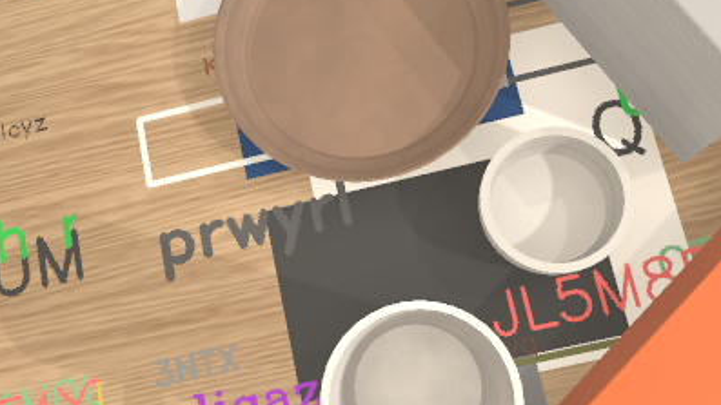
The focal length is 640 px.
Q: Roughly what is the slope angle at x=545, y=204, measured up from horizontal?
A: approximately 0 deg
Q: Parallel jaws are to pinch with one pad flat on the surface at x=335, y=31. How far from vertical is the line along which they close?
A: approximately 0 deg
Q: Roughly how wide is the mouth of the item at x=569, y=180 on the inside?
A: approximately 64 mm
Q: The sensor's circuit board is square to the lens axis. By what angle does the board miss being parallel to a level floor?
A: approximately 15 deg
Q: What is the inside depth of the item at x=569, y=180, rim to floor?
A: approximately 21 mm
